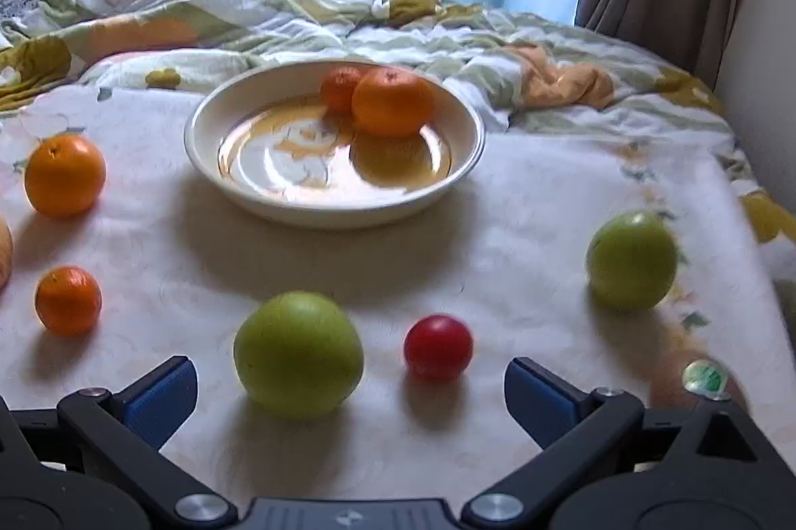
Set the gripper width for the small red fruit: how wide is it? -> From the image, the width of the small red fruit is estimated at 31 mm.
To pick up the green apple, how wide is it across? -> The green apple measures 50 mm across.
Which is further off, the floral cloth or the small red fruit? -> Of the floral cloth and the small red fruit, the more distant from the viewpoint is the floral cloth.
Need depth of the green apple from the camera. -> Looking through the camera, the green apple is about 184 mm away.
